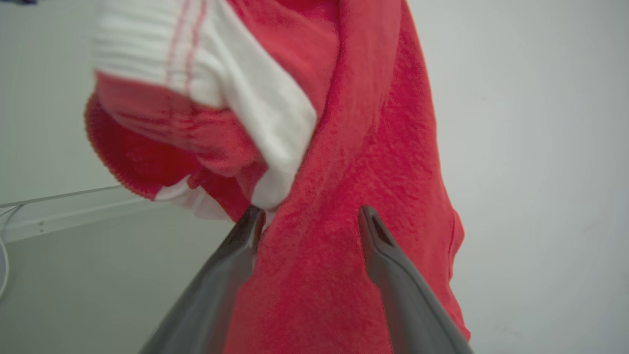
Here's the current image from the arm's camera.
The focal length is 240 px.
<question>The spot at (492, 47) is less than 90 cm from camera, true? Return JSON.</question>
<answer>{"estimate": true}</answer>
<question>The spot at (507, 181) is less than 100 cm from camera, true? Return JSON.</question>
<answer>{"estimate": true}</answer>
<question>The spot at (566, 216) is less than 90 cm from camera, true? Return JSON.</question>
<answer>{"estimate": true}</answer>
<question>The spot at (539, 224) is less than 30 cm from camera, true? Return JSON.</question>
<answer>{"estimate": false}</answer>
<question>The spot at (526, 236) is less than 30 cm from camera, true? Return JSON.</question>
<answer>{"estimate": false}</answer>
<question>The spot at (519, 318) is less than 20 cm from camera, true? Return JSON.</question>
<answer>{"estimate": false}</answer>
